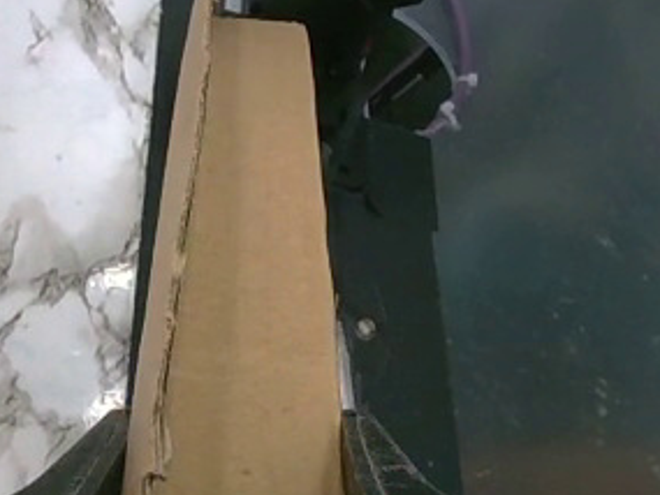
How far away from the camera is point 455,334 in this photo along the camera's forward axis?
469 mm

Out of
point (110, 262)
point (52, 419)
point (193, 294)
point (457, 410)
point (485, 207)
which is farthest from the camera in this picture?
point (485, 207)

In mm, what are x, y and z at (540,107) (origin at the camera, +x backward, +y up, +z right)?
(-603, 90, 135)

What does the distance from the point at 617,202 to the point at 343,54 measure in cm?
20.9

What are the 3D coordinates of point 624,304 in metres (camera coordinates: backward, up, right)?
(-0.539, -0.034, 0.171)

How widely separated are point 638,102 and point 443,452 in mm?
341

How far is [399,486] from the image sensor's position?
0.105m

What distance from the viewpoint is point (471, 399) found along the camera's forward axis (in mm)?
452

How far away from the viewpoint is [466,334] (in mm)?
473

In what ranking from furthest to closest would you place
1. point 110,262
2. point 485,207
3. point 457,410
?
point 485,207 > point 457,410 > point 110,262

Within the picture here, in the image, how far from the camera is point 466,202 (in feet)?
1.723

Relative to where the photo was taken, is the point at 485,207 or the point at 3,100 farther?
the point at 485,207

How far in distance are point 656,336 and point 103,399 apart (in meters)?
0.331

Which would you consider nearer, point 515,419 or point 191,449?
point 191,449

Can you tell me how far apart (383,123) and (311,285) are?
380 millimetres

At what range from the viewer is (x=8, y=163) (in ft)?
1.337

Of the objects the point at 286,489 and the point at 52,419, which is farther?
the point at 52,419

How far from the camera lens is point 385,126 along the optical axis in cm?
52.8

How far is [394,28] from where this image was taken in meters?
0.564

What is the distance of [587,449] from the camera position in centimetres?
46.8

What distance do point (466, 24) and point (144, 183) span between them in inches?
10.90

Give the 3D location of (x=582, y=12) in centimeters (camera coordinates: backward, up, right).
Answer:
(-68.4, 17.0, 18.3)

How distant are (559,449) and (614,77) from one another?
0.309 metres
